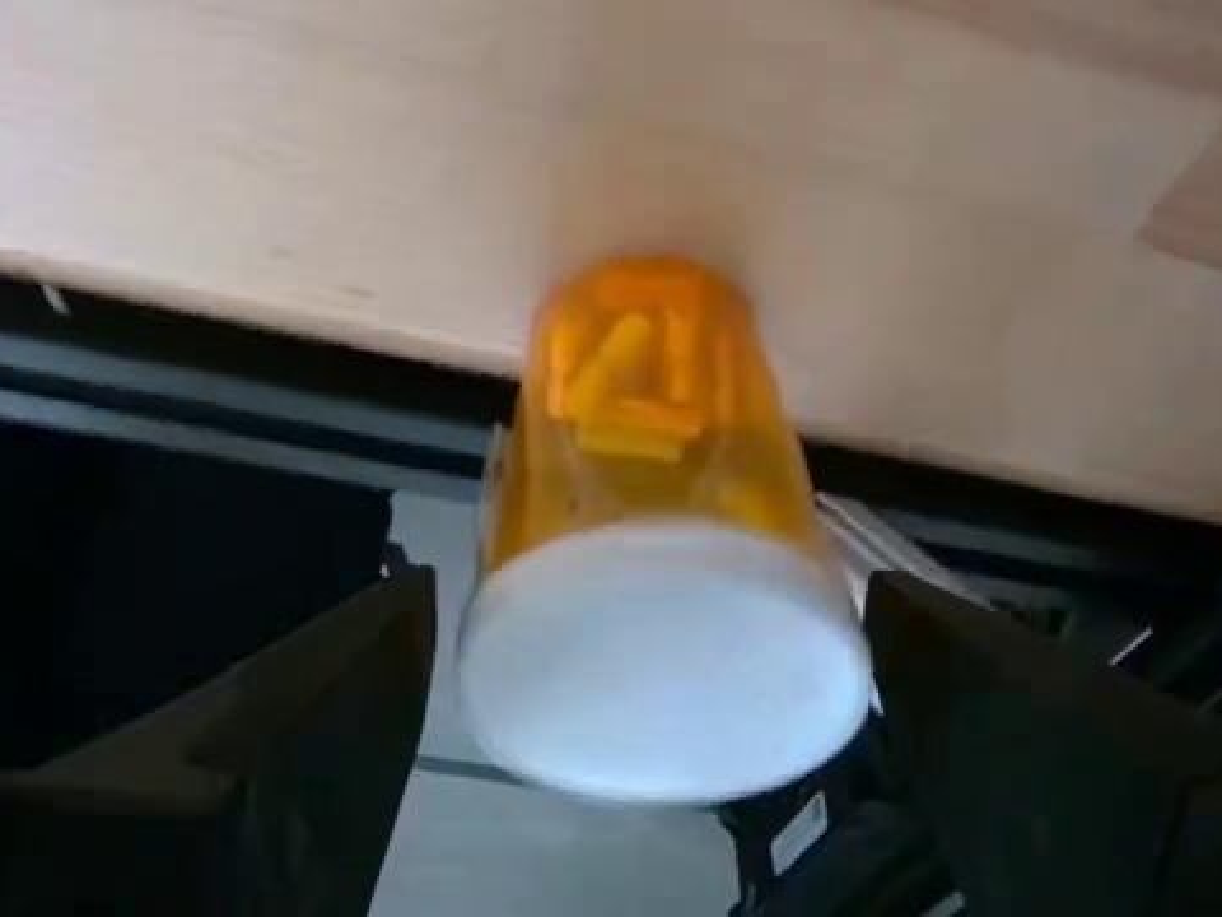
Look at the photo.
**Question:** Before I do anything, I need to know how wide the white-capped amber bottle at (665, 666) is.
**Answer:** 4.4 centimetres

**Question:** Determine the length of the white-capped amber bottle at (665, 666).
**Answer:** 7.7 centimetres

**Question:** The white-capped amber bottle at (665, 666) — depth?
**Answer:** 9.4 centimetres

